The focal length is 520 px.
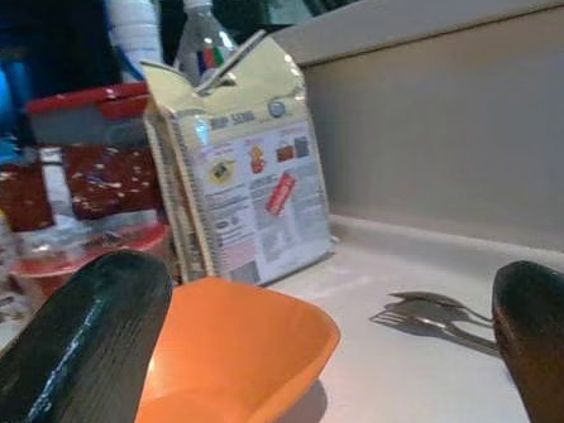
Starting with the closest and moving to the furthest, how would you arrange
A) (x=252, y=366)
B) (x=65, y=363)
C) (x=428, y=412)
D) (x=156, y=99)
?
(x=65, y=363)
(x=428, y=412)
(x=252, y=366)
(x=156, y=99)

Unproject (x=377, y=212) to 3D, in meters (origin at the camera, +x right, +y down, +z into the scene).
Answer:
(0.095, 0.002, 0.517)

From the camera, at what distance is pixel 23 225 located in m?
0.471

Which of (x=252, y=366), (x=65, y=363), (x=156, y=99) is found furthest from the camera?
(x=156, y=99)

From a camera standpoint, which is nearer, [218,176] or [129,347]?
[129,347]

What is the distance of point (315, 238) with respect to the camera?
0.521 m

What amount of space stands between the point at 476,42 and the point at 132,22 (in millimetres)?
445

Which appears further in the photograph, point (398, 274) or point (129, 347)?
point (398, 274)

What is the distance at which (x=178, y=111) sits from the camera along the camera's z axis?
448mm

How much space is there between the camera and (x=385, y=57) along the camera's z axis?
0.445 m

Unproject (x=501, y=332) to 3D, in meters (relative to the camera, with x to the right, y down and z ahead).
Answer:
(0.042, 0.023, 0.097)

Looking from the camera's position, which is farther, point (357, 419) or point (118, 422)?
point (357, 419)

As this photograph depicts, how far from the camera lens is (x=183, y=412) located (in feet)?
1.012

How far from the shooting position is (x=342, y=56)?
0.470 m

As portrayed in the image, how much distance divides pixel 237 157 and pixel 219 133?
0.087ft

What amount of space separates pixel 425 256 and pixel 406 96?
0.467 feet

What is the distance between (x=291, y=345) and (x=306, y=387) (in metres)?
0.081

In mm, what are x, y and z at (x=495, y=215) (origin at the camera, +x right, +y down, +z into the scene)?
(166, 3, 401)

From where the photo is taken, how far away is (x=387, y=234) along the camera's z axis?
1.644ft

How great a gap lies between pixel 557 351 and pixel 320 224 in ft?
1.466

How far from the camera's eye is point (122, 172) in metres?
0.499

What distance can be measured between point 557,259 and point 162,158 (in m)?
0.342

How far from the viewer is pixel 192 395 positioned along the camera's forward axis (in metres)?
0.323
